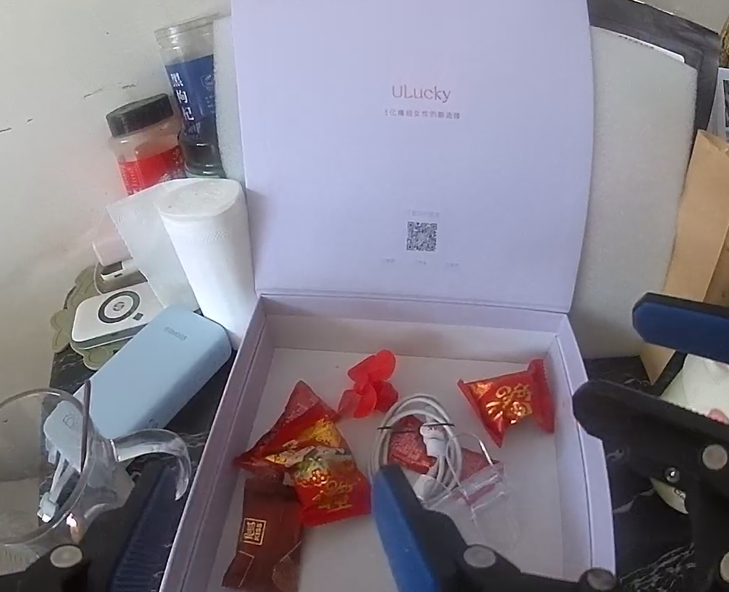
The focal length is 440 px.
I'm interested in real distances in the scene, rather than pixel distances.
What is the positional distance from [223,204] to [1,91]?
27.9 centimetres

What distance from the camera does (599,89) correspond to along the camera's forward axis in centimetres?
22.8

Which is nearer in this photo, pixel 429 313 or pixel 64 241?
pixel 429 313

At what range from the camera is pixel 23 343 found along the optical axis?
17.02 inches

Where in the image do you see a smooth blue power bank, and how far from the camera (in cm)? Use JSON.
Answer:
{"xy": [154, 376], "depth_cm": 27.9}

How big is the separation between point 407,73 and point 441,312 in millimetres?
155

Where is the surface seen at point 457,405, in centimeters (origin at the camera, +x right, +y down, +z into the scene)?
(6.6, 7.4, 29.5)

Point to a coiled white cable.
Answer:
(422, 440)

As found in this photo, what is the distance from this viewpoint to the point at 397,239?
0.276 m

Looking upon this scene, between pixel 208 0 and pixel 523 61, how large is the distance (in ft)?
0.895

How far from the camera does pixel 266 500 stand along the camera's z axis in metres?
0.228

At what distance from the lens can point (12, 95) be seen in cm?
27.9

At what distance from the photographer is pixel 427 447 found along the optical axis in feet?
0.829

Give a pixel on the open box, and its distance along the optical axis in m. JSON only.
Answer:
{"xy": [586, 465], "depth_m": 0.222}

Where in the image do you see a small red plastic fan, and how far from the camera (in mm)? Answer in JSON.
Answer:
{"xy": [368, 383], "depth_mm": 285}

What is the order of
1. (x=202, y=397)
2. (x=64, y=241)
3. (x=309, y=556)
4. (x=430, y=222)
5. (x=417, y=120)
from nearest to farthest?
(x=309, y=556), (x=417, y=120), (x=430, y=222), (x=202, y=397), (x=64, y=241)

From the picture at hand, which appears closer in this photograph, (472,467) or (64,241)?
(472,467)

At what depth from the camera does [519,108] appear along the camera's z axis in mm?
237

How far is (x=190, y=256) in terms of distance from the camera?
0.270m

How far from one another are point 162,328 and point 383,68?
24.7 centimetres

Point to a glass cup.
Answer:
[33,465]

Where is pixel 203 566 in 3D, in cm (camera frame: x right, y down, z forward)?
(-8.2, 14.6, 19.1)
